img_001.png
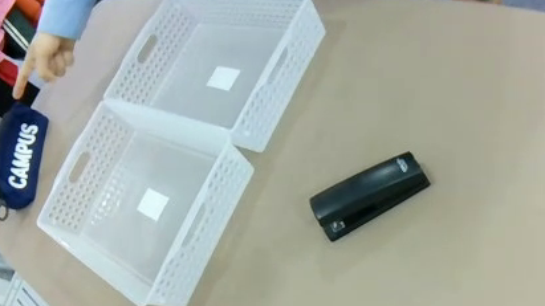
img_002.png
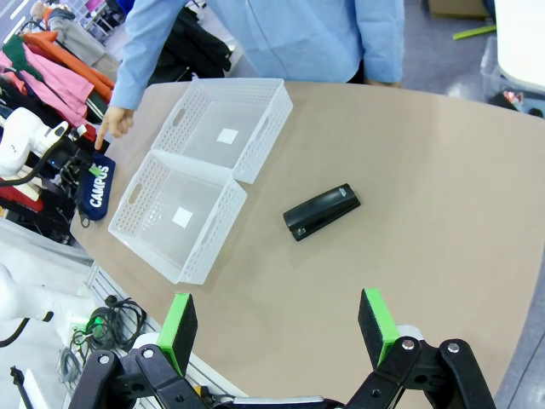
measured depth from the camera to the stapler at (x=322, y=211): 45.6 centimetres
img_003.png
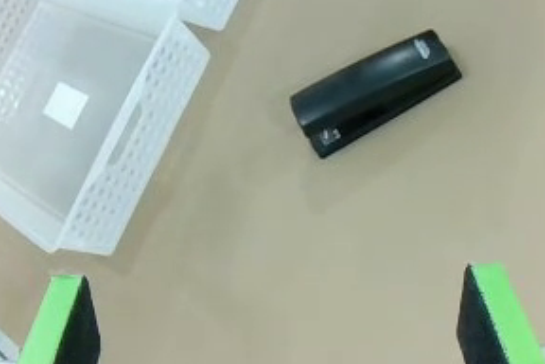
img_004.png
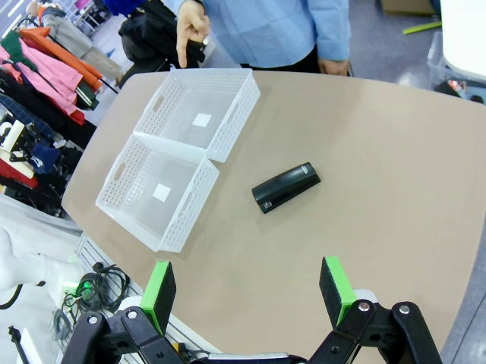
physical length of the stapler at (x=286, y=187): 11.0 centimetres
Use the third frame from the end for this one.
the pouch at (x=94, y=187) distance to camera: 81.9 centimetres
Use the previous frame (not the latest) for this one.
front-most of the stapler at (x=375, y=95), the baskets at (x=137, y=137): the stapler
